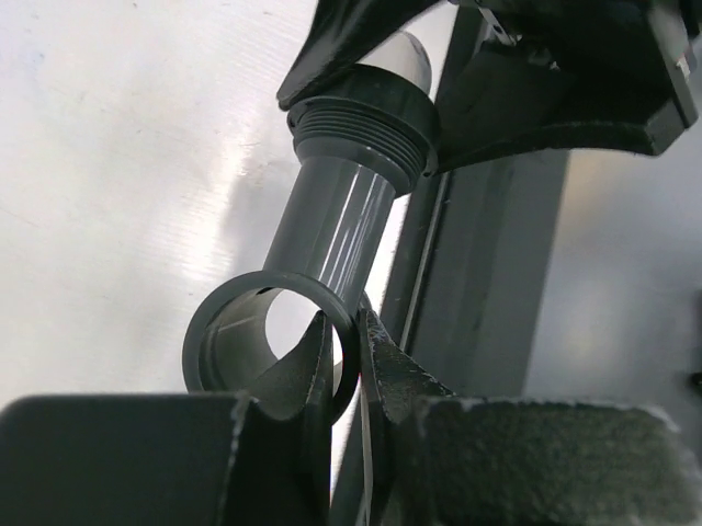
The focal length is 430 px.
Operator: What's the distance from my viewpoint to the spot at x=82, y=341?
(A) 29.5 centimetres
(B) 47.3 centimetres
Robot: (A) 29.5 centimetres
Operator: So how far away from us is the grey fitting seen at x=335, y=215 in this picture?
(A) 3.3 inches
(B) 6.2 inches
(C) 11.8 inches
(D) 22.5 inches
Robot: (B) 6.2 inches
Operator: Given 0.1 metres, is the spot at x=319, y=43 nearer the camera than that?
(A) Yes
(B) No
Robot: (B) No
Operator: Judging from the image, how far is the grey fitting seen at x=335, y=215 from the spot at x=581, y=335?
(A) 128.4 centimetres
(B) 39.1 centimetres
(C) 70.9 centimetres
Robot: (B) 39.1 centimetres
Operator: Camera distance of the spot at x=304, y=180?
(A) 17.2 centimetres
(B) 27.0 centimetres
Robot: (A) 17.2 centimetres
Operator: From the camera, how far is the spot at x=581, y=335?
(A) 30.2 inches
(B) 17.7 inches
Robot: (B) 17.7 inches
